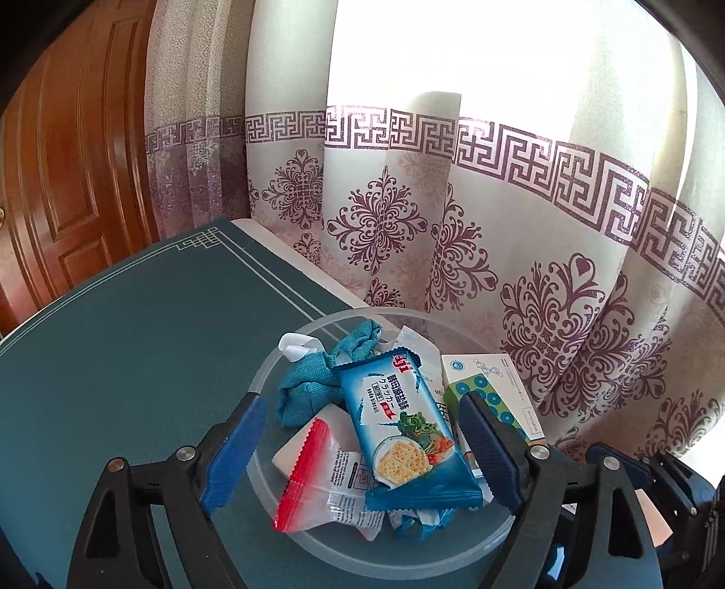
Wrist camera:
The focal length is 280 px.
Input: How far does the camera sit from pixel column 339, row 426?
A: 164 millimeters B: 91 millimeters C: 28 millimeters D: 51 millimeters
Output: A
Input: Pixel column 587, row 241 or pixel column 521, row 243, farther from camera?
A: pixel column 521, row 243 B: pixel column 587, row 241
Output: A
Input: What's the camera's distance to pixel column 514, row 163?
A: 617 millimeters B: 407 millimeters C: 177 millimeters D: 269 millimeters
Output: C
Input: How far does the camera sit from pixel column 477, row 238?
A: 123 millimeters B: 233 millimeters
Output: B
